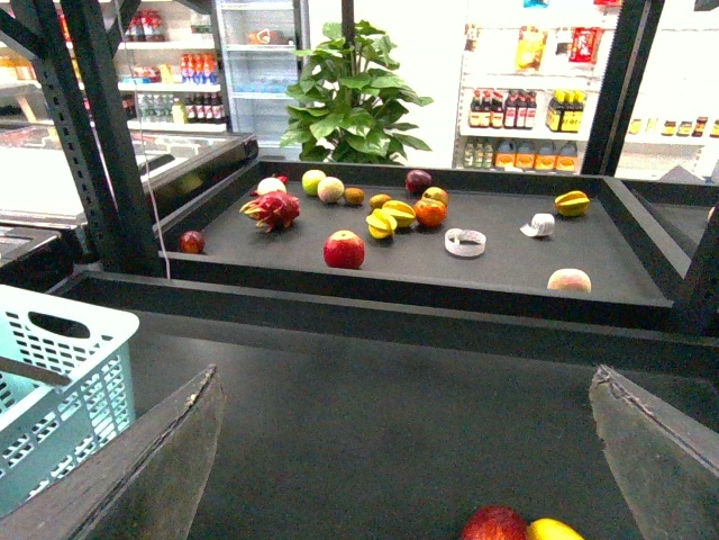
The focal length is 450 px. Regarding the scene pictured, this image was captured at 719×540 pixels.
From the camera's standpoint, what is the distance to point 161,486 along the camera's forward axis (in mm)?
75

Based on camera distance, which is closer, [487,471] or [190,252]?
[487,471]

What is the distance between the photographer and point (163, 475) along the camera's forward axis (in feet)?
0.249

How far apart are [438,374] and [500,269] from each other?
1.291 ft

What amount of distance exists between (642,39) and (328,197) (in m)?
1.173

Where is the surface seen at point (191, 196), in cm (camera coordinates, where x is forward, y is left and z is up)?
(126.7, 47.7, 22.5)

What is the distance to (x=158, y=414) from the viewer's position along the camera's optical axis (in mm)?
82

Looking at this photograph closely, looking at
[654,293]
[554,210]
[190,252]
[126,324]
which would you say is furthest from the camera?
[554,210]

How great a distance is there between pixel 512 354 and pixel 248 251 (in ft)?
2.252

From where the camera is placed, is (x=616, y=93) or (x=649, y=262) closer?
(x=649, y=262)

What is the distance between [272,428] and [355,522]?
0.189 meters

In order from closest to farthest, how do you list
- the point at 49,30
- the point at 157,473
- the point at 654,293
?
1. the point at 157,473
2. the point at 49,30
3. the point at 654,293

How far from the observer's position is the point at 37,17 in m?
0.702

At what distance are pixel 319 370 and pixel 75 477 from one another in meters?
0.707

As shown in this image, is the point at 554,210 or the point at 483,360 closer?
the point at 483,360

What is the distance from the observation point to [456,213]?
4.300 ft

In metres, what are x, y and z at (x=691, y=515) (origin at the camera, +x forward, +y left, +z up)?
(0.074, -0.055, -0.040)

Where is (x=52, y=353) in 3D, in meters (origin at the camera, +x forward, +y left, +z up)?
(0.635, 0.441, -0.112)

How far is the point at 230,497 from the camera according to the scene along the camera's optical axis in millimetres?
569

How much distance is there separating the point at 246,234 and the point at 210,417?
1.171m

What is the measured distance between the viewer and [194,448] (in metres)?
0.086

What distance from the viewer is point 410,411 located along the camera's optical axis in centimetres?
68.3

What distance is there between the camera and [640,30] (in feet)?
4.786
